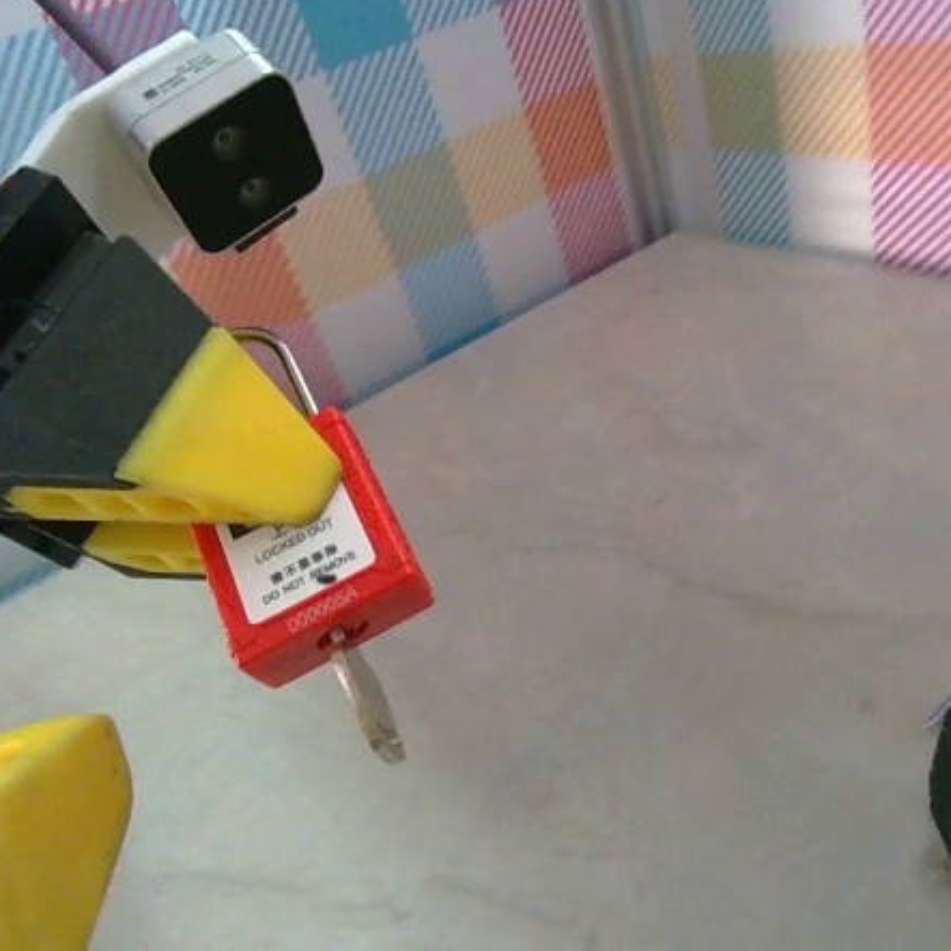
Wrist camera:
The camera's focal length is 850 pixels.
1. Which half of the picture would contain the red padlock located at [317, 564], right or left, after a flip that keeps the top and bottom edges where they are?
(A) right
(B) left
A
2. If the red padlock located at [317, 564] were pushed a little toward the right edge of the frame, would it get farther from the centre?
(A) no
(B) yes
A
